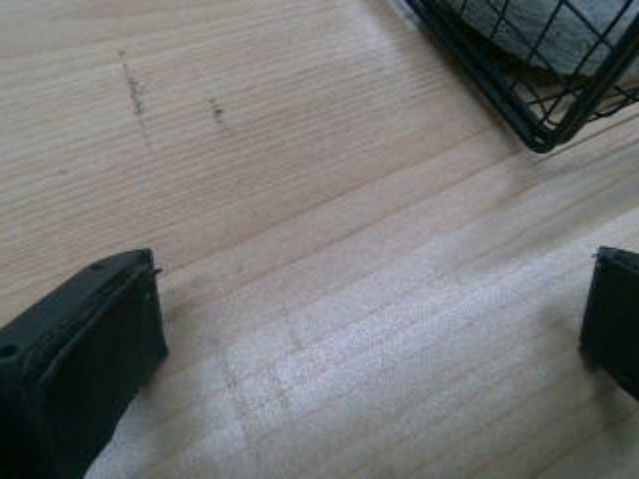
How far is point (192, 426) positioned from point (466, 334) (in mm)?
64

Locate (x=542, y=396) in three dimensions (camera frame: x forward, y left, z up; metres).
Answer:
(0.093, -0.048, -0.034)

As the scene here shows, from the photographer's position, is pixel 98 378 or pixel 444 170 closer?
pixel 98 378

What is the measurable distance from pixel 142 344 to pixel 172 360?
0.02m

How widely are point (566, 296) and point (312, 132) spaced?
79mm

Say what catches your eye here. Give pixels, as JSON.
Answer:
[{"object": "basket", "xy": [550, 120]}]

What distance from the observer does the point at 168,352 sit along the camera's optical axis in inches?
3.90

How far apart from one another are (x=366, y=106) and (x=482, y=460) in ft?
0.32

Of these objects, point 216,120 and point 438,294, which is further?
point 216,120

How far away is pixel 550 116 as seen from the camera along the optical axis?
12.5 centimetres

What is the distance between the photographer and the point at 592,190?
115 mm

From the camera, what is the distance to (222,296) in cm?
10.5

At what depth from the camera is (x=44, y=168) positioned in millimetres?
122

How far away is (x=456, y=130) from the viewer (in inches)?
4.95

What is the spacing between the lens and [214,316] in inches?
4.04

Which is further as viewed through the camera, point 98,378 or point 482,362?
point 482,362

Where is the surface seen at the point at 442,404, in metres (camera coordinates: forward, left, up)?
(0.093, -0.026, -0.036)

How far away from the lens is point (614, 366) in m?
0.08
